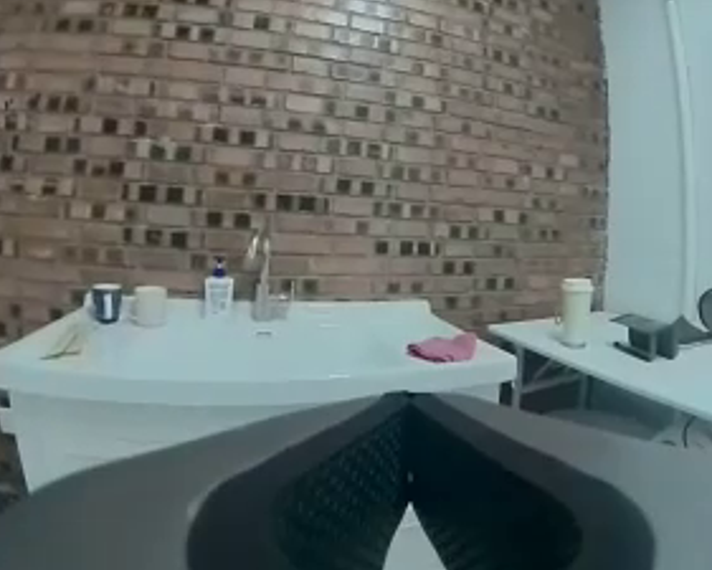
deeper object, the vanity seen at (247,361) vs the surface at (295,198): The surface at (295,198).
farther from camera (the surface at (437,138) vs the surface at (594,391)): The surface at (594,391).
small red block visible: No.
